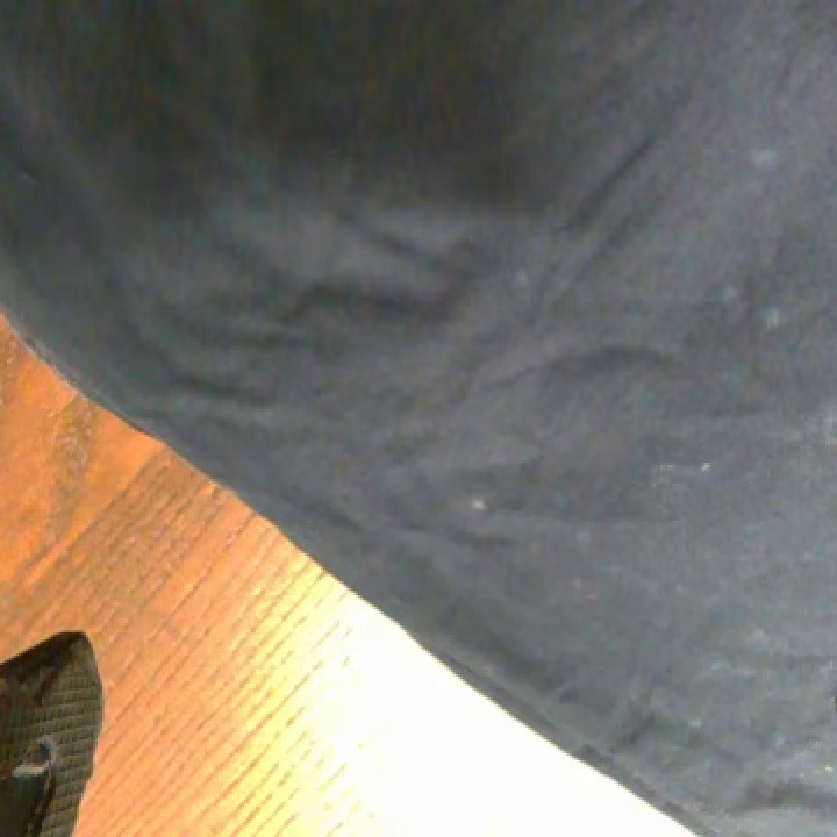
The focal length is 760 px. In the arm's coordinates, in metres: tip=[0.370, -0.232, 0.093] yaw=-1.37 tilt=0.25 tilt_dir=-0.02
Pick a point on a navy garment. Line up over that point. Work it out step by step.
Navy garment: pixel (663, 310)
Spot straight below the gripper: (443, 483)
Offset right in the picture ≈ 0.053 m
Offset up in the picture ≈ 0.043 m
Picture right, in the arm's axes = (cos(yaw), sin(yaw)) = (cos(-1.37), sin(-1.37)) = (0.199, -0.980)
Picture up, in the arm's axes = (-sin(yaw), cos(yaw)) = (0.980, 0.199)
Move = offset right * picture right + offset up * picture up = 0.053 * (0.199, -0.980) + 0.043 * (0.980, 0.199) = (0.053, -0.043) m
Goal = tip + move = (0.370, -0.232) + (0.053, -0.043) = (0.423, -0.275) m
Distance to move = sqrt(0.053^2 + (-0.043)^2) = 0.068 m
Already lined up (within 0.02 m)? 0.068 >= 0.02, so no
